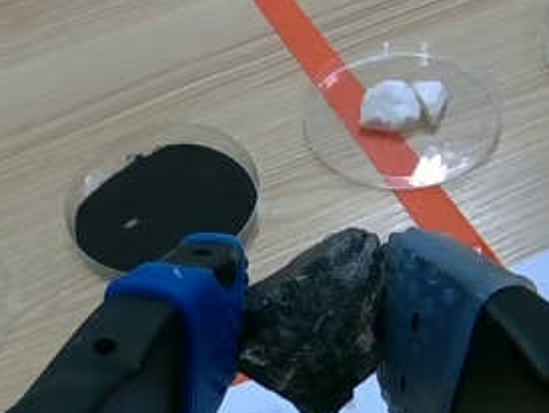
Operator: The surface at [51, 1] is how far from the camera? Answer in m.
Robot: Around 0.468 metres.
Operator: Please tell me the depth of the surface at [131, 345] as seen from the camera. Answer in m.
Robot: Around 0.102 metres.
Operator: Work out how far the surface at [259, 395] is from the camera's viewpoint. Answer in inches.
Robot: Around 11.8 inches.
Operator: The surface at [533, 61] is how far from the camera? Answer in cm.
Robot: Around 40.6 centimetres.
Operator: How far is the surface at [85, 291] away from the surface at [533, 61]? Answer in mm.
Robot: Around 247 millimetres.
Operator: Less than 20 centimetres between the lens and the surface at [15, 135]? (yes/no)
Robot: No.
